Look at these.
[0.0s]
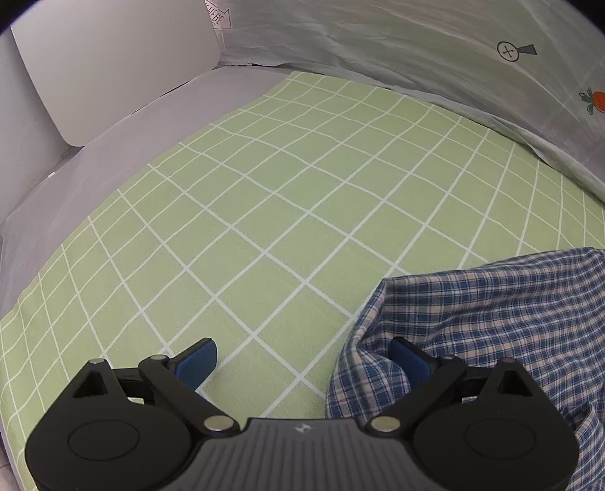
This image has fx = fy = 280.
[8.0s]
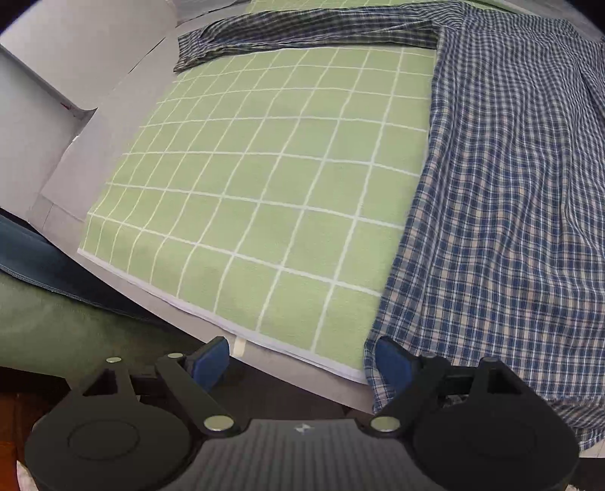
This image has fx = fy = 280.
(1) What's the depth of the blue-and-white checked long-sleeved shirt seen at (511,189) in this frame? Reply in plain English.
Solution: Around 17.2 cm.
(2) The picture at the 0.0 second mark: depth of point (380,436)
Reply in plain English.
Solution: Close to 5.6 cm.
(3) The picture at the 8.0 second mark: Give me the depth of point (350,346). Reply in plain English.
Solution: About 17.3 cm.
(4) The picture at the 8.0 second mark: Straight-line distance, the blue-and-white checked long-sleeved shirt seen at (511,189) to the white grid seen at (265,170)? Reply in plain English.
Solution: Just about 20.9 cm.
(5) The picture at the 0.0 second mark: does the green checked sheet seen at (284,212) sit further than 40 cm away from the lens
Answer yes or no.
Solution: no
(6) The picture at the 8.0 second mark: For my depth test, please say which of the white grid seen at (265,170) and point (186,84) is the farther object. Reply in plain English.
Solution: point (186,84)
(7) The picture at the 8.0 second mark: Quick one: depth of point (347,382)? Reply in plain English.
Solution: 17.2 cm.
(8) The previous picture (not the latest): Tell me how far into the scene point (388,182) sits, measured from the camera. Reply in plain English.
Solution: 21.9 cm or so.
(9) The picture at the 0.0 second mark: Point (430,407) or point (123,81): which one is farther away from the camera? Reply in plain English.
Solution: The more distant is point (123,81).
